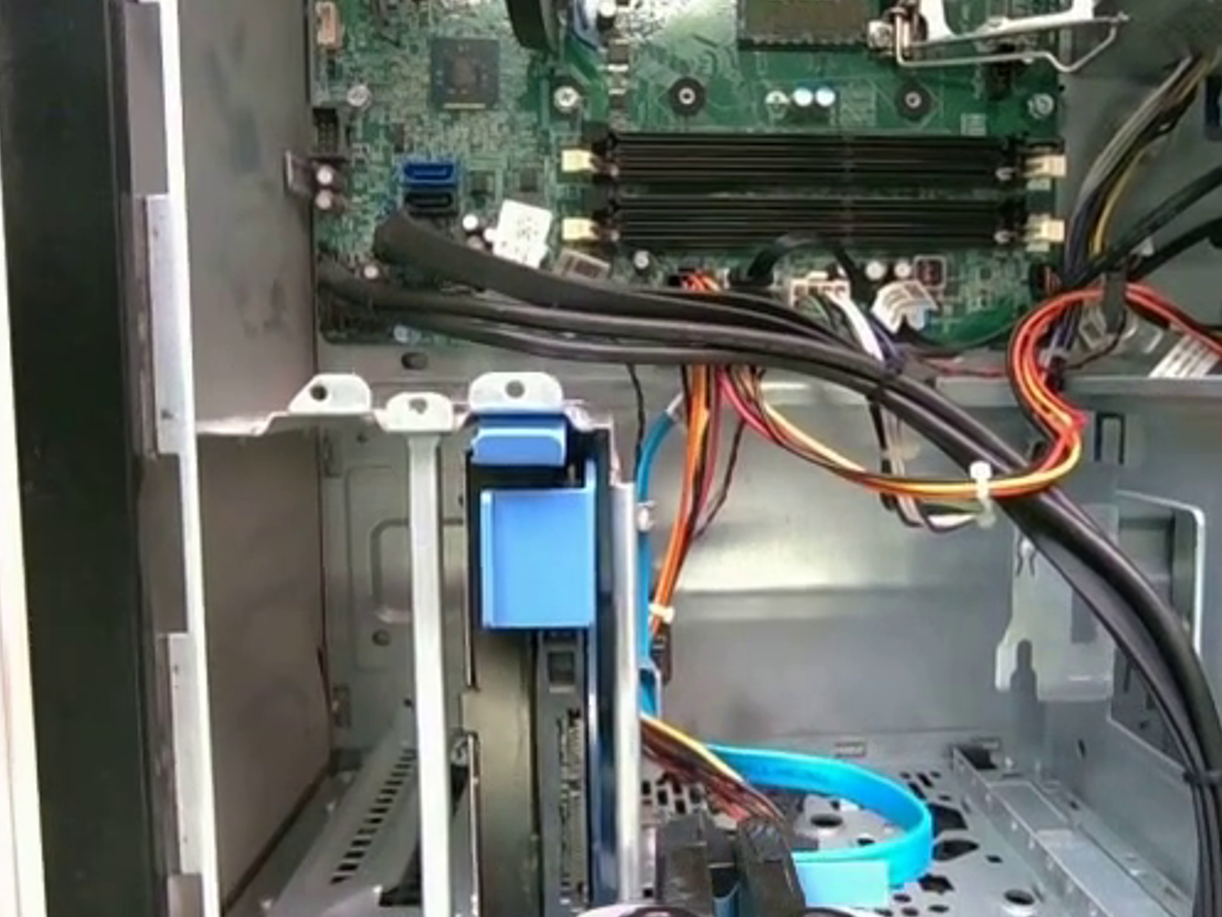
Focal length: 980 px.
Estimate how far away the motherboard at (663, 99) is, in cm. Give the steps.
Actual size ≈ 24.4 cm
Edge pixels: (314, 99), (1060, 99)
Size in pixels = 1060 - 314 = 746 px
Depth = focal length × actual size / size in pixels = 980 × 24.4 / 746 = 32.1 cm
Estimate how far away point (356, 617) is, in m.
0.336
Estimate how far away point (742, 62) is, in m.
0.316
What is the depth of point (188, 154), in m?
0.222
